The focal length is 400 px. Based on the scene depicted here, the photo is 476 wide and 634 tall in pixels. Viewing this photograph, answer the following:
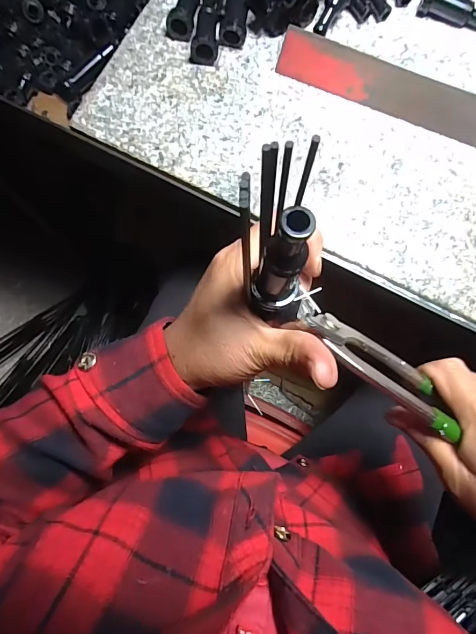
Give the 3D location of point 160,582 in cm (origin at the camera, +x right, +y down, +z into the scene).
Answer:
(-3.8, 13.0, 18.8)

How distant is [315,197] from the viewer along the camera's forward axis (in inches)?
13.62

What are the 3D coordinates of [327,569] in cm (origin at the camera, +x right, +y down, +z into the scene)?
(5.1, 14.5, 22.1)

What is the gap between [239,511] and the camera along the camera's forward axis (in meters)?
0.237

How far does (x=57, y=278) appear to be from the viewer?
3.791 feet

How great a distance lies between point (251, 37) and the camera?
381mm

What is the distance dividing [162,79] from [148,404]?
0.301 metres

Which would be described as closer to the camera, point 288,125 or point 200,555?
point 200,555

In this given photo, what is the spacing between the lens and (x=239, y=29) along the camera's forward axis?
0.358m

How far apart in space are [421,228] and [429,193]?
33 millimetres

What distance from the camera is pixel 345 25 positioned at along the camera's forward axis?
385mm

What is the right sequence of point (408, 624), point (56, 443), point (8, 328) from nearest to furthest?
point (408, 624) < point (56, 443) < point (8, 328)

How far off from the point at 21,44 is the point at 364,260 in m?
0.379

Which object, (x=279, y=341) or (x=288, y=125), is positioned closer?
(x=279, y=341)

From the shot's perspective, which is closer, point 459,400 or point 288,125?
point 459,400

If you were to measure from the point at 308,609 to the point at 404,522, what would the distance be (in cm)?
30.9

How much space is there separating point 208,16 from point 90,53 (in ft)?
0.374

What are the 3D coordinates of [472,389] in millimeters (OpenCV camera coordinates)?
(134, 42, 224)

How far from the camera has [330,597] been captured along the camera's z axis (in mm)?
207

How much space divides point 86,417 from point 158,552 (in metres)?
0.088

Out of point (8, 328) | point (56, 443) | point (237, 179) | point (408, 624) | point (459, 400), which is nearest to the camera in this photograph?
point (408, 624)

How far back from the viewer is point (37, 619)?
0.486 ft

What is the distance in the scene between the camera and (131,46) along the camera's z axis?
0.378 m
